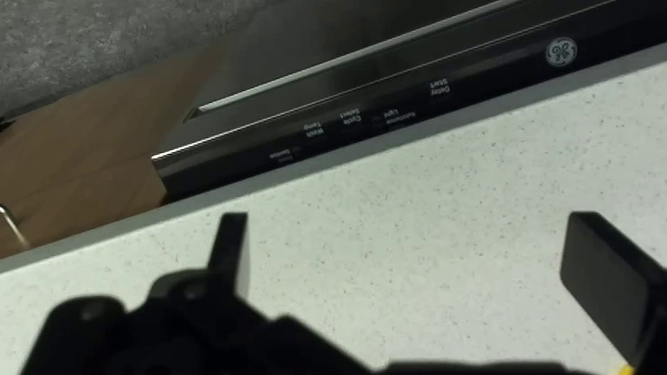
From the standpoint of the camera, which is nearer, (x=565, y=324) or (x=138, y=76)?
(x=565, y=324)

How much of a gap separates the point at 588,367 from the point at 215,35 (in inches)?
39.83

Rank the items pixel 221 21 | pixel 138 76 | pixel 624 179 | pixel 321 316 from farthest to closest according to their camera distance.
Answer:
pixel 221 21, pixel 138 76, pixel 321 316, pixel 624 179

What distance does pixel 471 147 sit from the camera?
39.2 centimetres

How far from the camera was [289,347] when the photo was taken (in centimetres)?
9.3

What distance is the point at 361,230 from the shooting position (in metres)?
0.424

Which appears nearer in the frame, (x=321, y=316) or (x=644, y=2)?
(x=644, y=2)

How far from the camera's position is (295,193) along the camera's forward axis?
0.410m

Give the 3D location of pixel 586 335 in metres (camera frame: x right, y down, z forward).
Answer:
(0.191, 0.112, 0.467)

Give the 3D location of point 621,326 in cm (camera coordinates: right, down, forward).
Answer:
(6.5, 3.1, 13.9)

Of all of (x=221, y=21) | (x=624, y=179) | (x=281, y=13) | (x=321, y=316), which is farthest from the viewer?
(x=221, y=21)

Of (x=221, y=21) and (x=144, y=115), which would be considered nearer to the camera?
(x=144, y=115)

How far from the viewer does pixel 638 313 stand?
0.133 meters

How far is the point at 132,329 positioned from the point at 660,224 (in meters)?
0.403

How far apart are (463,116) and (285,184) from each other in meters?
0.130

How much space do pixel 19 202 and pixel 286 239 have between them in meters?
0.364

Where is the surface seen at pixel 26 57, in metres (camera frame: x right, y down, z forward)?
(-0.701, -0.296, 1.276)

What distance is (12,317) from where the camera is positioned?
1.532 ft

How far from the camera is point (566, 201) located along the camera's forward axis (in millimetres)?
411

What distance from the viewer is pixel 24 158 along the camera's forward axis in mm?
823

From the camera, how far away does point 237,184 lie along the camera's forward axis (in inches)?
17.13

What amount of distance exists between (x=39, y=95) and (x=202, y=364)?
4.610 ft

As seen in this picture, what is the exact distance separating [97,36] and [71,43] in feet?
0.216
